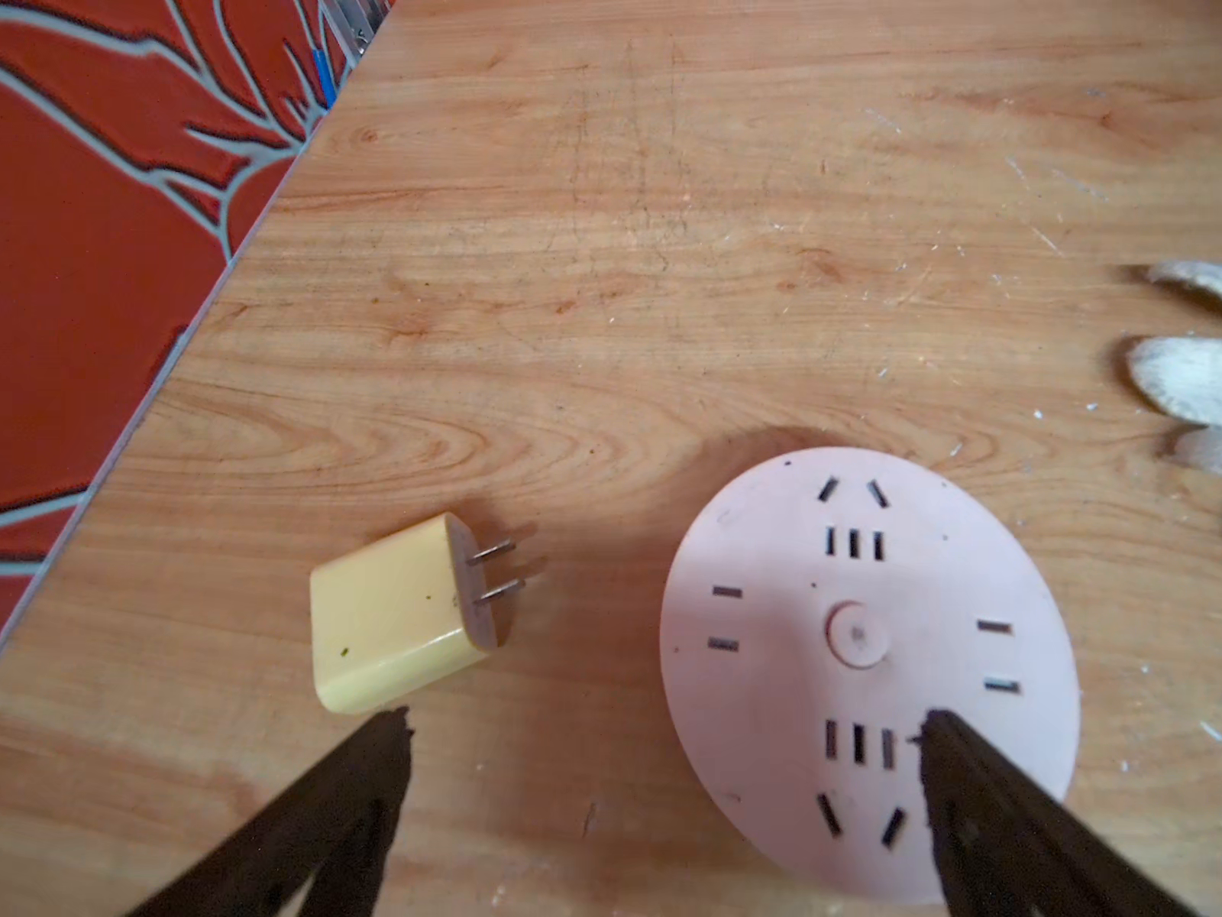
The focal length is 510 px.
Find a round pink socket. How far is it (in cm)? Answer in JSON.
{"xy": [868, 669], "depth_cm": 11.8}
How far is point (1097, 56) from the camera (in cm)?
25.9
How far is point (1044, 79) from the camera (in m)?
0.255
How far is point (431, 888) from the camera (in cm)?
13.8
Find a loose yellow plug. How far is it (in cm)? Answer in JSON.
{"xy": [399, 614], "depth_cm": 14.8}
